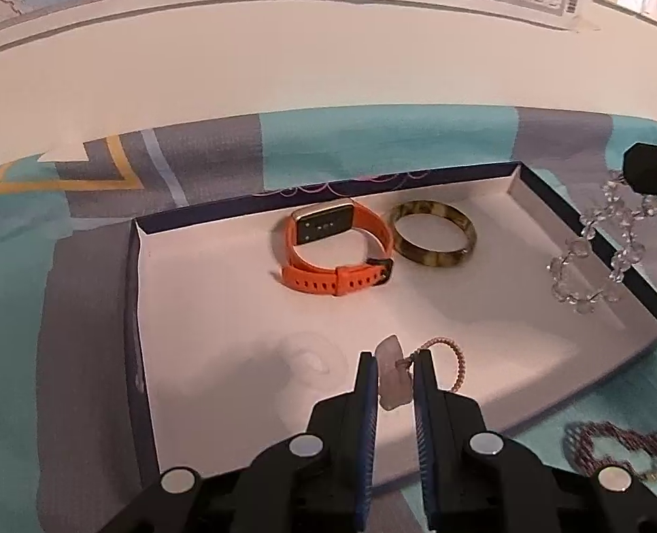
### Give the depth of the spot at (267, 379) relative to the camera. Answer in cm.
19.9 cm.

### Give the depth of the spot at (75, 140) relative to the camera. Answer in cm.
28.0 cm.

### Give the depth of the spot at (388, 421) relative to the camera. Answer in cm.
18.2 cm.

